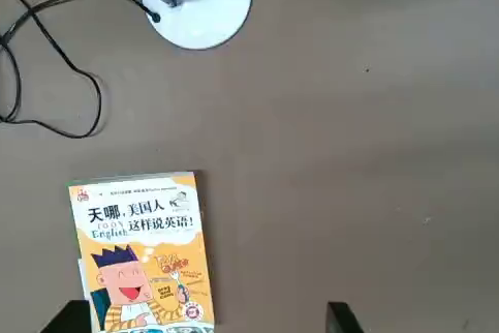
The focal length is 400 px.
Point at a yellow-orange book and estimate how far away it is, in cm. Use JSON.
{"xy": [139, 229], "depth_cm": 55.9}
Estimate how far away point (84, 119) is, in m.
0.557
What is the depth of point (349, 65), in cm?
52.7
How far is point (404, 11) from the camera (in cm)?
51.2
